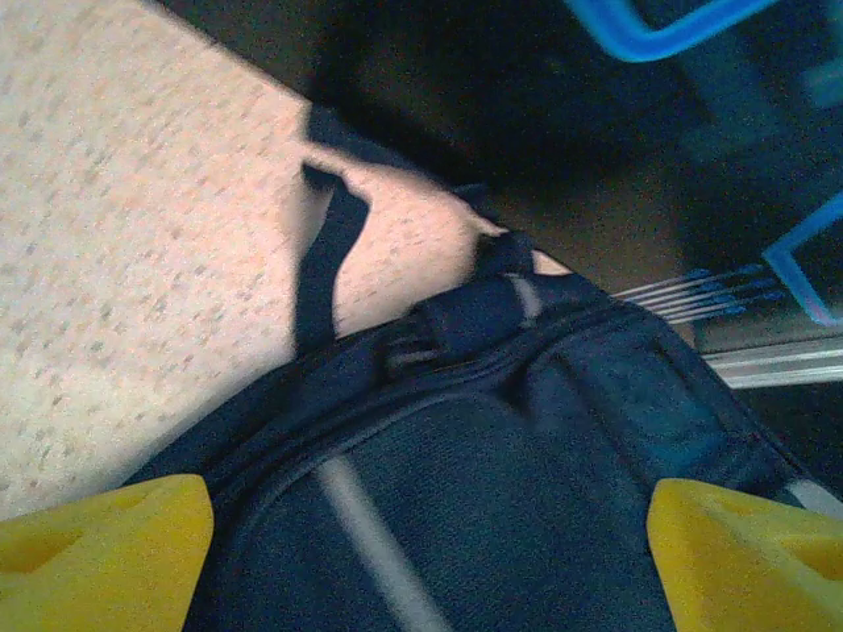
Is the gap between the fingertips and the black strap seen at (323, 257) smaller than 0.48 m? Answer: Yep
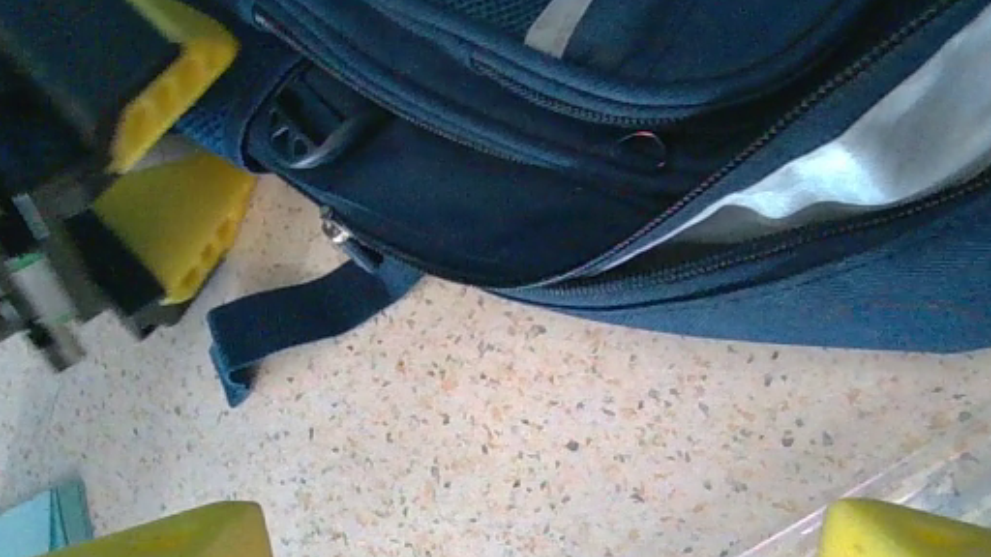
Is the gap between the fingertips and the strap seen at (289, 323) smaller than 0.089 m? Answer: Nope
